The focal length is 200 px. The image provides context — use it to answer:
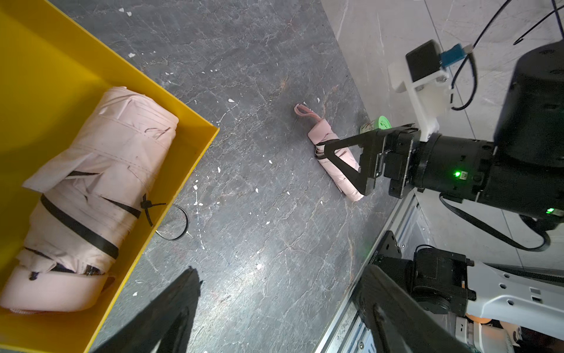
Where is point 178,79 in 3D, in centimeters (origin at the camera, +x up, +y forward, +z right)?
(10.9, 25.7, -13.4)

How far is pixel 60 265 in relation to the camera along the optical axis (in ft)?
0.475

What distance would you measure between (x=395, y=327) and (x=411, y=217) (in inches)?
24.42

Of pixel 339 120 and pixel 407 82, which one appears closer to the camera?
pixel 407 82

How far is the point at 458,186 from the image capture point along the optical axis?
0.600 ft

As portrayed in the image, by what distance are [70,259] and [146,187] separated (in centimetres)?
6.7

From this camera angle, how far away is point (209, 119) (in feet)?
0.889

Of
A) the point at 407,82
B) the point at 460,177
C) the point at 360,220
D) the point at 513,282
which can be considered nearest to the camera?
the point at 460,177

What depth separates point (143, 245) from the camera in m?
0.148

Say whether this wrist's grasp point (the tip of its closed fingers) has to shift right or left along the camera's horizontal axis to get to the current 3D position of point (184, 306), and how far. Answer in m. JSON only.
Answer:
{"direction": "left", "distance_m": 0.040}

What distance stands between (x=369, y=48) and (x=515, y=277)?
1.802ft

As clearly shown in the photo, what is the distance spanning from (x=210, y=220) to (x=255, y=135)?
0.446 feet

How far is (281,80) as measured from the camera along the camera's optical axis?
1.216ft

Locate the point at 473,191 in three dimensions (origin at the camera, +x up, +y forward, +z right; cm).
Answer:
(-1.9, 17.8, 17.4)

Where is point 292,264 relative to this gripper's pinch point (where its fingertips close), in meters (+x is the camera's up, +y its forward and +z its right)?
(-0.087, 0.209, 0.017)

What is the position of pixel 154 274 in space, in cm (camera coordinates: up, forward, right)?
(-10.1, 20.2, -13.0)

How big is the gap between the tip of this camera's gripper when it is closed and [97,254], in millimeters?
156

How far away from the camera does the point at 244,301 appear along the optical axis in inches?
9.83

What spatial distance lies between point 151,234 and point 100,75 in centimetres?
16.7

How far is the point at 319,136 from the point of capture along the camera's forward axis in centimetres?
36.7

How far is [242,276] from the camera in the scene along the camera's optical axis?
255mm

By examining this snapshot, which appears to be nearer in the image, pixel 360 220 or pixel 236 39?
pixel 236 39

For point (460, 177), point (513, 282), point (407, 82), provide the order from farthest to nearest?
point (513, 282)
point (407, 82)
point (460, 177)

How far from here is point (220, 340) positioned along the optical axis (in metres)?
0.226

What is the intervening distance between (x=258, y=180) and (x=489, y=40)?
54.6 cm

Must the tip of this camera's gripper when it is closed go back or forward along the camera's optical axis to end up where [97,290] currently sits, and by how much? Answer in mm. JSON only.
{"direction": "forward", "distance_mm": 63}

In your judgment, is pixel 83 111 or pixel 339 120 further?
pixel 339 120
